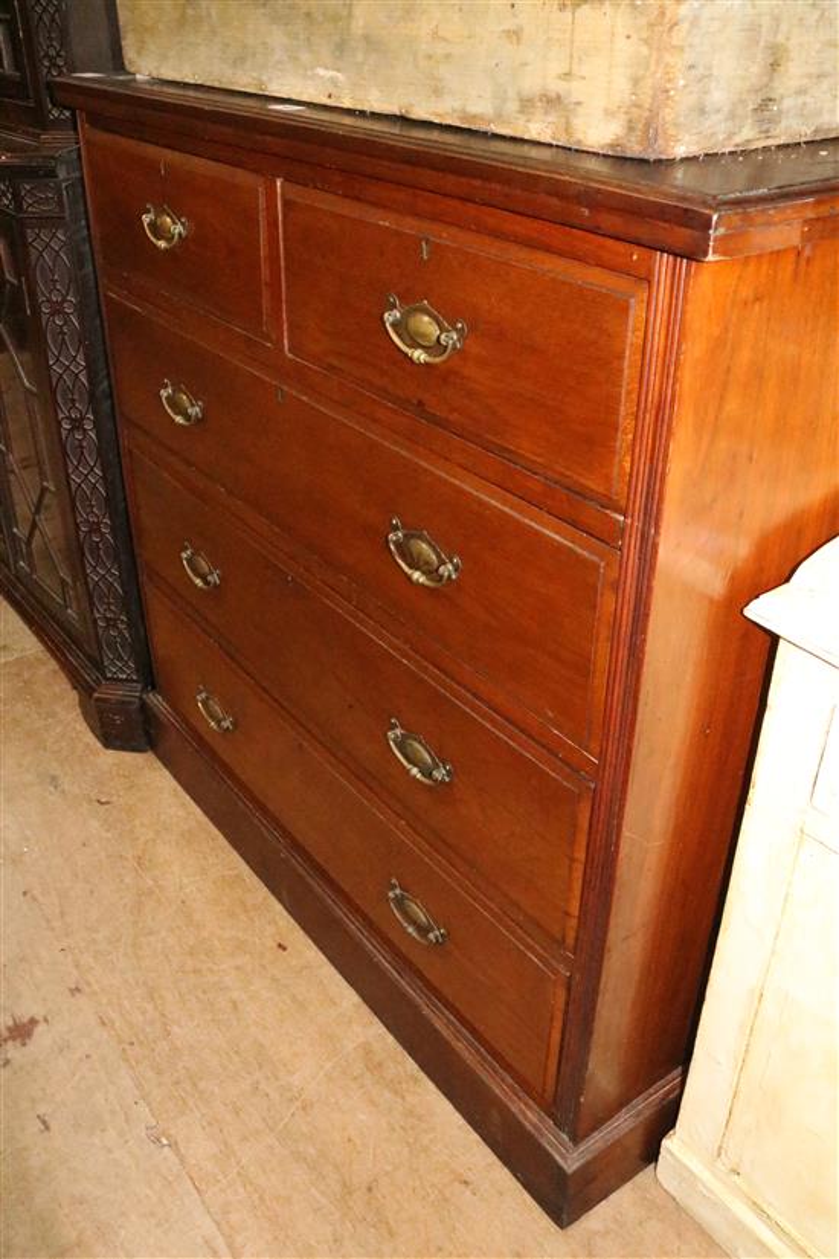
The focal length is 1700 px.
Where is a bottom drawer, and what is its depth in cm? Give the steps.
Pixel: (365, 853)
Endpoints: (145, 592), (552, 1055)
Span in pixels = √((552 − 145)² + (1055 − 592)²) = 616 px
True span ≈ 84.4 cm
Depth = focal length × true span / span in pixels = 1700 × 84.4 / 616 = 232.9 cm
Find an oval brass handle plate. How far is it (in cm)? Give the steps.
Pixel: (423, 331)
Endpoints: (383, 313), (461, 348)
Span in pixels = √((461 − 383)² + (348 − 313)²) = 85 px
True span ≈ 9.3 cm
Depth = focal length × true span / span in pixels = 1700 × 9.3 / 85 = 186.0 cm
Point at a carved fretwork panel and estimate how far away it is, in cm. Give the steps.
Pixel: (81, 443)
Endpoints: (45, 229), (121, 678)
Span in pixels = √((121 − 45)² + (678 − 229)²) = 455 px
True span ≈ 70.9 cm
Depth = focal length × true span / span in pixels = 1700 × 70.9 / 455 = 264.9 cm
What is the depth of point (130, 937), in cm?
258.1
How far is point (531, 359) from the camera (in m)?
1.736
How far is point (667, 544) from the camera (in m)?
1.721
